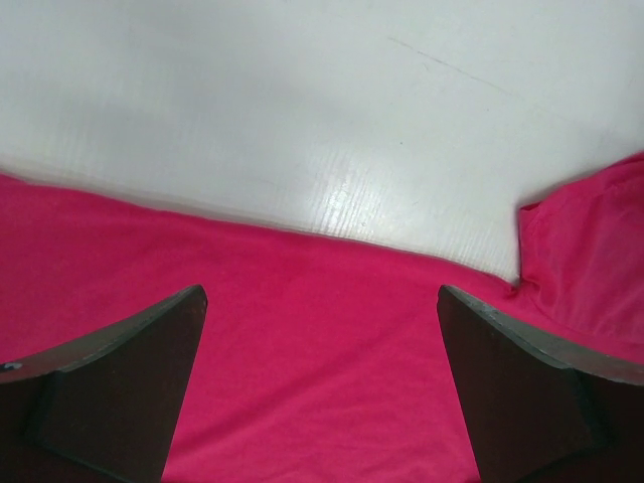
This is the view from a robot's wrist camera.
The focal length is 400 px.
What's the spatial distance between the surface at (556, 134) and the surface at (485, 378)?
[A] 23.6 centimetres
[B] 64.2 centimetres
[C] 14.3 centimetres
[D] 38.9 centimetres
[A]
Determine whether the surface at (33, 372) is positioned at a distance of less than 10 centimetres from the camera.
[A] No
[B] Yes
[B]
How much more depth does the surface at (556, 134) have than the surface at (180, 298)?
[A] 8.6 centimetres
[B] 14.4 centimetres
[B]
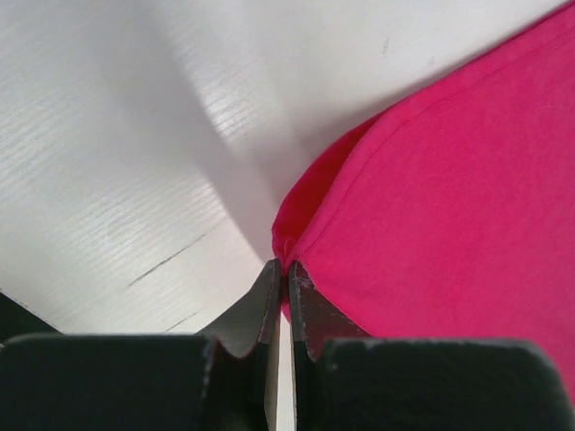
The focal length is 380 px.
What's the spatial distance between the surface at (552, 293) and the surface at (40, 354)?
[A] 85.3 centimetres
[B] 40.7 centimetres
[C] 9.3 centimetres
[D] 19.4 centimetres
[B]
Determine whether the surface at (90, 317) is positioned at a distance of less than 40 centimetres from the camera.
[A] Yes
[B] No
[A]
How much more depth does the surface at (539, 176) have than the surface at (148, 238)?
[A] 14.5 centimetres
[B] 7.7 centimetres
[B]
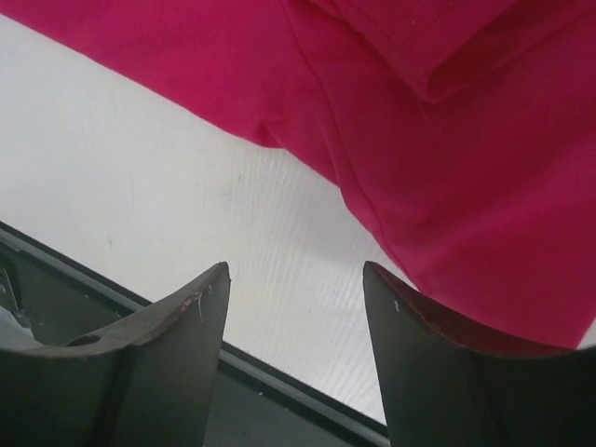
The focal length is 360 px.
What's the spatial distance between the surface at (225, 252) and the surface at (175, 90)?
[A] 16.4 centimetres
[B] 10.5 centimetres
[B]
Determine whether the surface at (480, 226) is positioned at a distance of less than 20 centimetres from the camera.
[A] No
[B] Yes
[B]
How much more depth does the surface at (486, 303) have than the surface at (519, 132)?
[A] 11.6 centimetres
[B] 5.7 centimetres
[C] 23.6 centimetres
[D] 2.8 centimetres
[D]
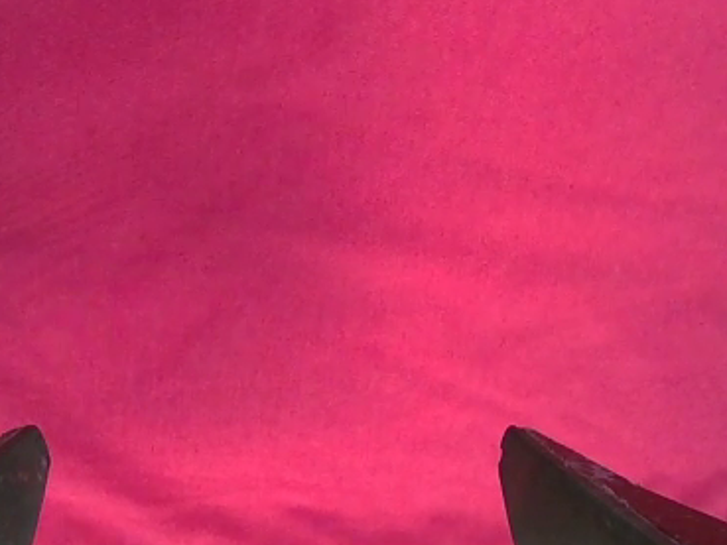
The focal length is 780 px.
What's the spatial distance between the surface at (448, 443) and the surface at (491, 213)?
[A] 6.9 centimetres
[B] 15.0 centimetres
[A]
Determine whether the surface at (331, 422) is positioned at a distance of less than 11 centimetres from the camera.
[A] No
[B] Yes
[A]
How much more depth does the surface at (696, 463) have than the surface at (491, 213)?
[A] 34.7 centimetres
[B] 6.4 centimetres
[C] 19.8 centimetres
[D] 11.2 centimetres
[B]
